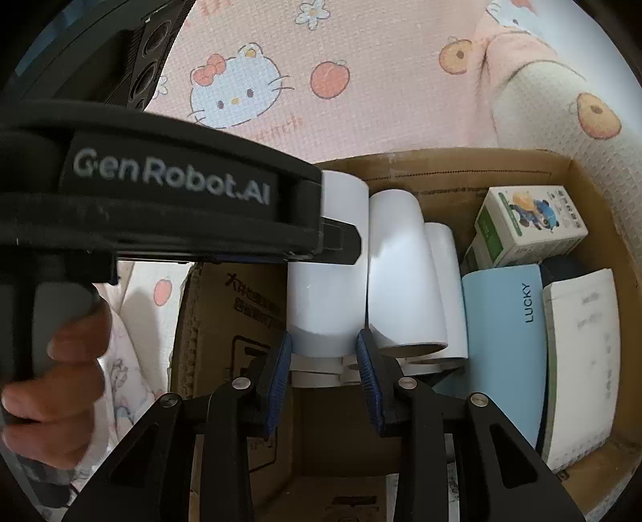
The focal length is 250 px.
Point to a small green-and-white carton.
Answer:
(529, 224)

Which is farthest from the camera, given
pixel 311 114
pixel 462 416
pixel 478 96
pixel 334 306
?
pixel 311 114

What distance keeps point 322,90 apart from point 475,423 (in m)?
0.449

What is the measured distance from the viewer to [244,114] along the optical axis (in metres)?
0.383

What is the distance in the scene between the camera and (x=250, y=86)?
13.71 inches

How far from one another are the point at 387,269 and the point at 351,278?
0.021 metres

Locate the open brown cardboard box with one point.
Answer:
(453,166)

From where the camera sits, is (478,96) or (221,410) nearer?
(221,410)

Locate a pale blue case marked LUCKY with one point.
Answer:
(505, 341)

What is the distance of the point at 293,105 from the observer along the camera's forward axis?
363 mm

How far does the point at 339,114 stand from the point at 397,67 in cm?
13.2

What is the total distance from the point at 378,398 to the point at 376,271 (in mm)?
72

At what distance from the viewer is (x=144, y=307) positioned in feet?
1.350

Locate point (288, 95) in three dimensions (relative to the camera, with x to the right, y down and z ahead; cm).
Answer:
(-5.7, -29.9, 35.4)

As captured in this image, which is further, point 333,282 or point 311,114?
point 311,114

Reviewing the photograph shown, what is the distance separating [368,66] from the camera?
29.5 centimetres

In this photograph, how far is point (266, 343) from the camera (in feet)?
0.545

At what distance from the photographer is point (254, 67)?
32.4 centimetres

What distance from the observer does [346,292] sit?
0.123 meters

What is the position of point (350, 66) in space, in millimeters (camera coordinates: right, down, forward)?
(48, -325, 303)
